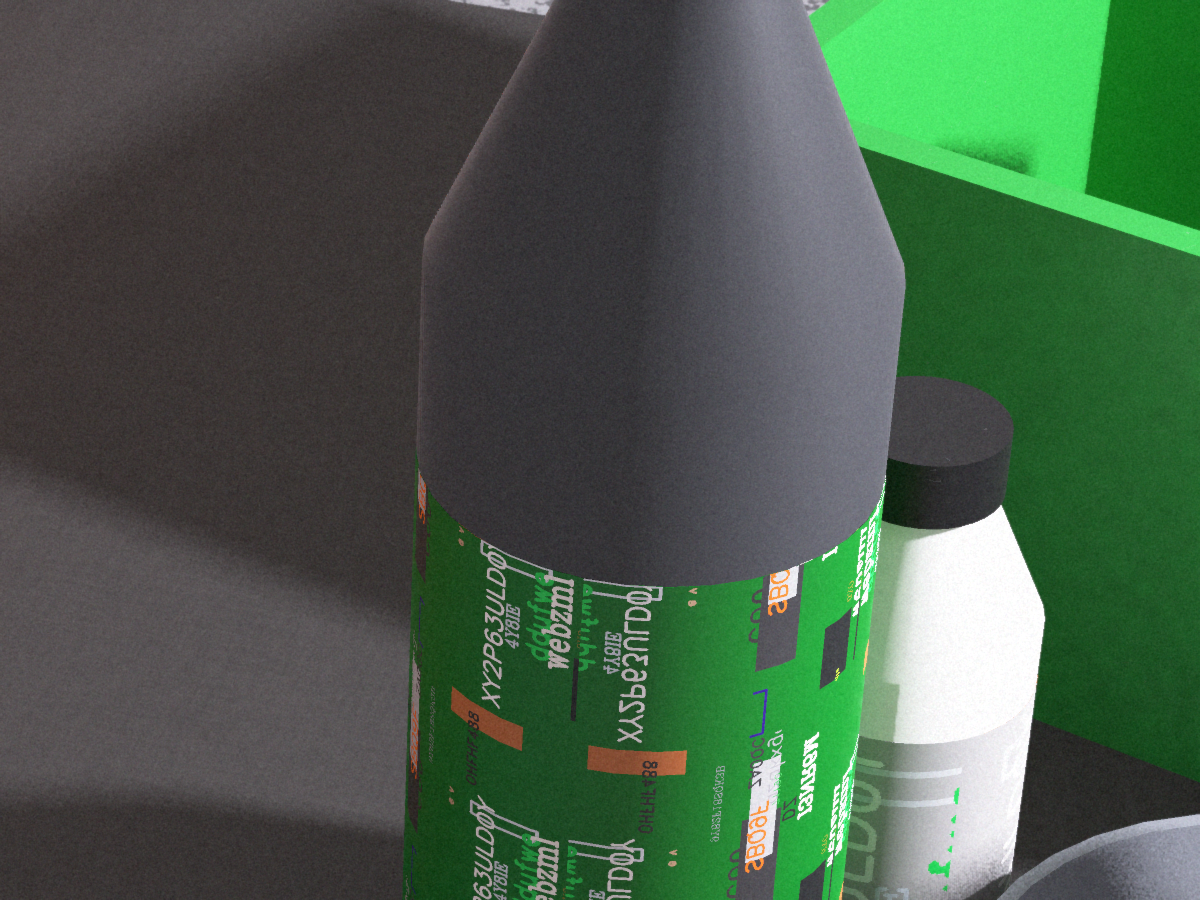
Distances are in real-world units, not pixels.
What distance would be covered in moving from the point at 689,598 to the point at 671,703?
2.0cm

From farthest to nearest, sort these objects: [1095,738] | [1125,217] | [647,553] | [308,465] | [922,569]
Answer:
[308,465], [1095,738], [1125,217], [922,569], [647,553]

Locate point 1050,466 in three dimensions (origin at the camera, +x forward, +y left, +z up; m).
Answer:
(0.811, -0.092, -0.003)

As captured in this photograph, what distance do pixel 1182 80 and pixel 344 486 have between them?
0.775 ft

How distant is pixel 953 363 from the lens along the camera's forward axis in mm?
813

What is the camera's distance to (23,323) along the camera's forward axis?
95.9cm

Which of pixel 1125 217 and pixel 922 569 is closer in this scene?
pixel 922 569

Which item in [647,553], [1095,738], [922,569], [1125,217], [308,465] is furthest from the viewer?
[308,465]

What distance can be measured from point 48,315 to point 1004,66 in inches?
9.35

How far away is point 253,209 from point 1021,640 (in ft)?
1.181

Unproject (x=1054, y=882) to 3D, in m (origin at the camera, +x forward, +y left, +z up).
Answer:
(0.725, -0.083, -0.079)

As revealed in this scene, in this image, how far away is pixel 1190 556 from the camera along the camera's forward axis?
2.632 ft

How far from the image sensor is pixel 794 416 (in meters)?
0.601

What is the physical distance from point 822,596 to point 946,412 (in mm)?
83

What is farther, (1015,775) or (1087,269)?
(1087,269)

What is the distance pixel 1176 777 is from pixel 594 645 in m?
0.245

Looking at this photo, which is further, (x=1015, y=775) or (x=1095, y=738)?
(x=1095, y=738)

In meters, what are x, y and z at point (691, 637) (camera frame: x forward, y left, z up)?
(0.617, -0.014, -0.029)

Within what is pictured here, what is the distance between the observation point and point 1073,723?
838 millimetres

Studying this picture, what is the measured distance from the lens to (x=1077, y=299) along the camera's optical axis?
2.589 feet

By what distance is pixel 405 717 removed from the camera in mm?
832

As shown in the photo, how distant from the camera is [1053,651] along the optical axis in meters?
0.832

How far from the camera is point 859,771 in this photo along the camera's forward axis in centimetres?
70.9
